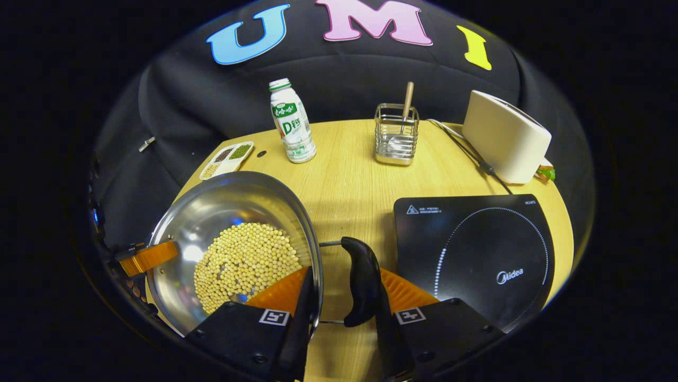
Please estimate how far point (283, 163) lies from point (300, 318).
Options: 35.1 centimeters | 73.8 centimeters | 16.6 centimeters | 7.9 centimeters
35.1 centimeters
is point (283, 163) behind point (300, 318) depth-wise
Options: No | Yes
Yes
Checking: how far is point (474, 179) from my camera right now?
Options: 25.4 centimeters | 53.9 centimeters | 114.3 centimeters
25.4 centimeters
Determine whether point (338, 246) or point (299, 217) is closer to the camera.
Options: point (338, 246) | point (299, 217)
point (299, 217)
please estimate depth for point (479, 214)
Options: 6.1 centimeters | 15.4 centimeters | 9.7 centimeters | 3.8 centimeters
15.4 centimeters
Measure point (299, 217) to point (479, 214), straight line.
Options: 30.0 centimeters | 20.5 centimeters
20.5 centimeters
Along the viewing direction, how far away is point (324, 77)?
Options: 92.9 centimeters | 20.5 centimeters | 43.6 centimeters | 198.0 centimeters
43.6 centimeters
